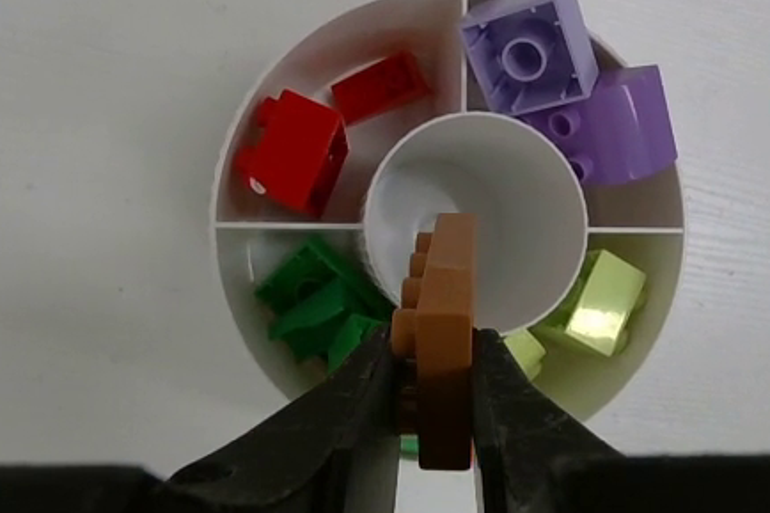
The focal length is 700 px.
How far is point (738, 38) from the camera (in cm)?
33.1
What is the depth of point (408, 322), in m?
0.128
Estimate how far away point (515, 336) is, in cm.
23.6
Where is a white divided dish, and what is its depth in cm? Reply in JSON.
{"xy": [636, 220], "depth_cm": 23.2}
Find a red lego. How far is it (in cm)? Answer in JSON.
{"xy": [387, 86], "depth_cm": 26.0}
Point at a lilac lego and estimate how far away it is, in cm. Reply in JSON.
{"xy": [529, 47], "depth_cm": 20.4}
